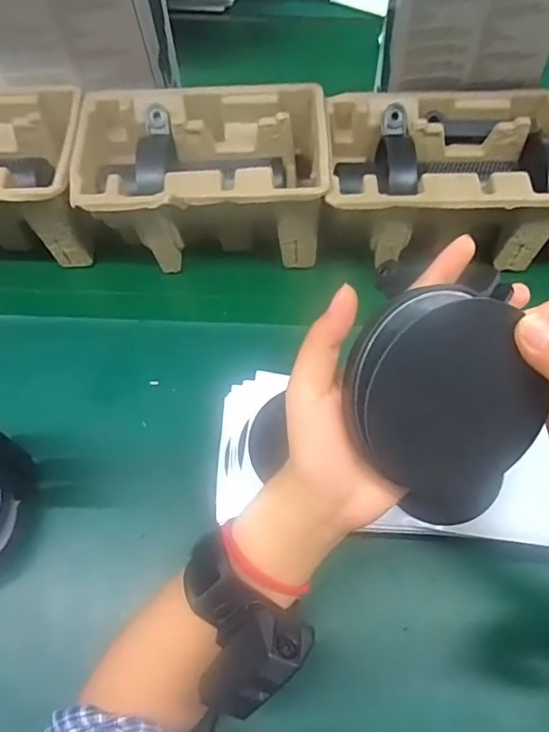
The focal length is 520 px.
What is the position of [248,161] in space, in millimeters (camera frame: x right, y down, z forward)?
(-24, -195, 517)

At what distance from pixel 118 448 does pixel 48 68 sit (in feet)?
1.205

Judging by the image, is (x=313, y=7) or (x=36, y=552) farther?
(x=313, y=7)

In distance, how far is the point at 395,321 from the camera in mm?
237

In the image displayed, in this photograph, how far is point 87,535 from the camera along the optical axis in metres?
0.411

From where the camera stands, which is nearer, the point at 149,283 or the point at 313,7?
the point at 149,283

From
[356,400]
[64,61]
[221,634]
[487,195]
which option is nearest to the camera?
[356,400]

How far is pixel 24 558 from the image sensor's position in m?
0.397

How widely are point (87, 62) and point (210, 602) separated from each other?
0.503 metres

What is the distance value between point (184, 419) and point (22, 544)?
0.160m

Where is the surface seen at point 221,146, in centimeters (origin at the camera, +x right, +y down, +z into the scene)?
(-5.0, -20.8, 51.8)

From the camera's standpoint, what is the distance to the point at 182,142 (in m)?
0.513

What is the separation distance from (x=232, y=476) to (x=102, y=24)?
41.7cm

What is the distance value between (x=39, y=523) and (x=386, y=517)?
0.268 m

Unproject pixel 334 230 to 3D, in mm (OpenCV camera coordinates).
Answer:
(62, -136, 536)

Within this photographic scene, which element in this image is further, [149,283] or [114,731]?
[149,283]

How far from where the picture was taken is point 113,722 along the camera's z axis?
0.277 m

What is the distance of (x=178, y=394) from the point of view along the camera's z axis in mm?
484

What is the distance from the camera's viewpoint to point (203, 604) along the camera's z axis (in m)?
0.273

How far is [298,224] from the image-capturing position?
49.0 centimetres

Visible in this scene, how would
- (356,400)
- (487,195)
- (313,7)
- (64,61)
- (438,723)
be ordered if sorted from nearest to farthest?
(356,400), (438,723), (487,195), (64,61), (313,7)

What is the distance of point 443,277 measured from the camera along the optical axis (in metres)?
0.254
